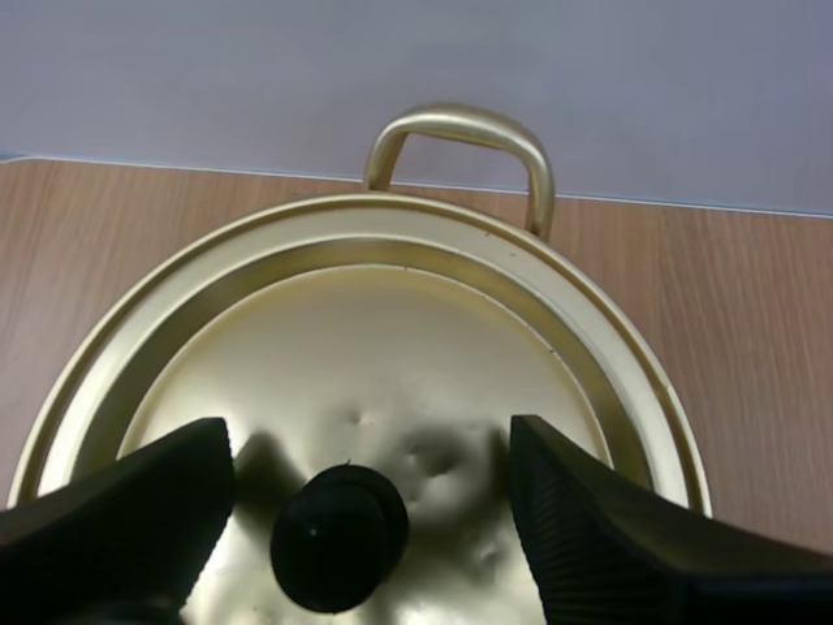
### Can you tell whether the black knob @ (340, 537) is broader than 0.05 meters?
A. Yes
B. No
B

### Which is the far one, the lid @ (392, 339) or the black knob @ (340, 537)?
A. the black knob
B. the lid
B

